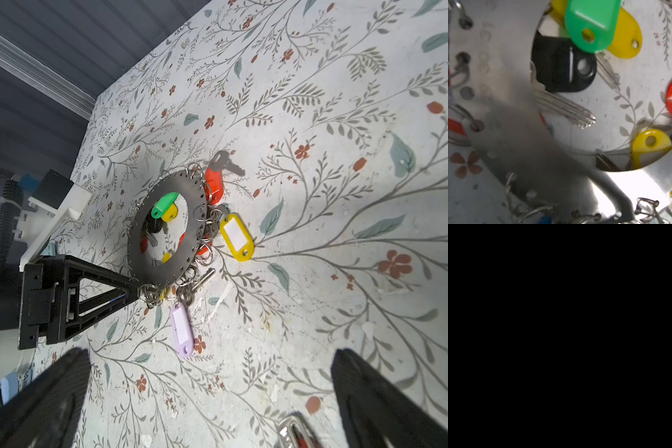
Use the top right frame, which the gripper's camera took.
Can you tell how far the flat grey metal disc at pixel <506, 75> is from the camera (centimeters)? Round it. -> approximately 9 centimeters
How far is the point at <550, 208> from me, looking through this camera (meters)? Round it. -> approximately 0.09 meters
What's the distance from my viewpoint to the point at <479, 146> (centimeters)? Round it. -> approximately 9 centimeters
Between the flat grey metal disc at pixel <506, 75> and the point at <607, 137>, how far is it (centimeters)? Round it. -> approximately 6 centimeters
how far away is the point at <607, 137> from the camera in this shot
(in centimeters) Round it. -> approximately 10 centimeters
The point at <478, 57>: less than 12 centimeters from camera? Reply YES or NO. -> YES
